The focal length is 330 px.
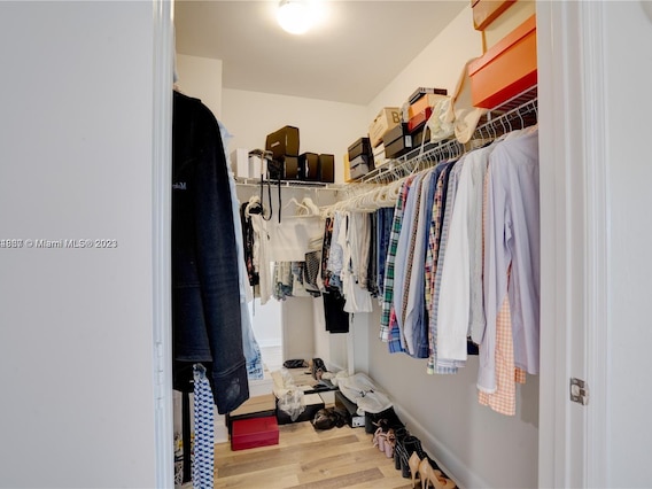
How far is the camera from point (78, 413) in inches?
20.0

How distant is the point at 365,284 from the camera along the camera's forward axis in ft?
6.24

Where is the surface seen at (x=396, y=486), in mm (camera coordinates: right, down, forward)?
(380, 1292, 1780)

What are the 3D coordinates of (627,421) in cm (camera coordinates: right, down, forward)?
(68, 40, 73)

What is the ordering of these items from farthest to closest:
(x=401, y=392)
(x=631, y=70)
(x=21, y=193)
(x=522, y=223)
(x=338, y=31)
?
(x=401, y=392), (x=338, y=31), (x=522, y=223), (x=631, y=70), (x=21, y=193)

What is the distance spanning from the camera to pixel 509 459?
4.84 ft

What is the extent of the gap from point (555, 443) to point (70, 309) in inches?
40.2

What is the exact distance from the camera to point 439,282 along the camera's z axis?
1.07 meters

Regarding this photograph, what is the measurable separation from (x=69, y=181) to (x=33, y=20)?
239mm

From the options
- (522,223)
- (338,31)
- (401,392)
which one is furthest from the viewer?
(401,392)

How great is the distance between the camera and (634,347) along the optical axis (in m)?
0.73

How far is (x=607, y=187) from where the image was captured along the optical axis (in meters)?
0.71

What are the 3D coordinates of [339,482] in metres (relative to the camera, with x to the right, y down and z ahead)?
(0.07, 1.30, 1.82)

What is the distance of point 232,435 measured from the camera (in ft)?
7.26

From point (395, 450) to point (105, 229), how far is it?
2.04 metres

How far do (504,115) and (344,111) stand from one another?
201cm

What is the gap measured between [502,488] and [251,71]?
9.52ft

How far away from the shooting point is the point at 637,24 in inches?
29.7

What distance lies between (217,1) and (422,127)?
126 centimetres

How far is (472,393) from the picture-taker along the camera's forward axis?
1.72 metres

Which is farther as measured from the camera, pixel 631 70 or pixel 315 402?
pixel 315 402

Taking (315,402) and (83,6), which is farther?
(315,402)

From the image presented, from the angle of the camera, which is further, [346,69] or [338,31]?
[346,69]
